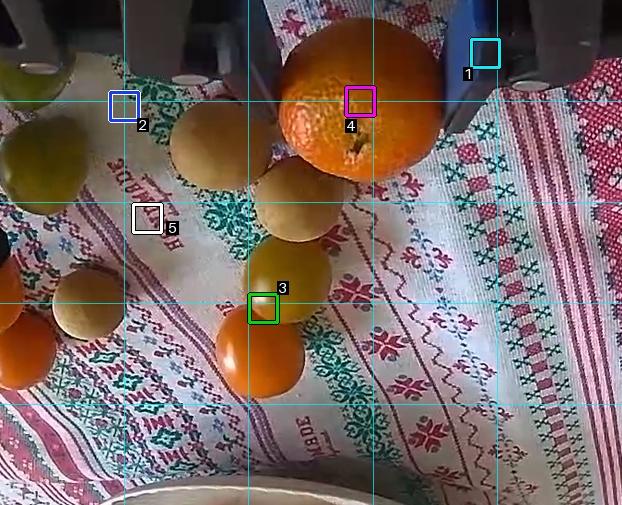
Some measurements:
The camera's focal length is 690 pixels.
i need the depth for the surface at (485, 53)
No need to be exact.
The camera is 10 cm from the surface at (485, 53).
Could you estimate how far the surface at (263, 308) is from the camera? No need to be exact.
Approximately 22 cm.
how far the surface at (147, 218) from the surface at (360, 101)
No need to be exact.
It's about 12 cm.
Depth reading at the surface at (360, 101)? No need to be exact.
I'd estimate 13 cm.
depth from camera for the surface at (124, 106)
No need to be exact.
Depth: 20 cm.
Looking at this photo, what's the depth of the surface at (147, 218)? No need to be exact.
It's 23 cm away.
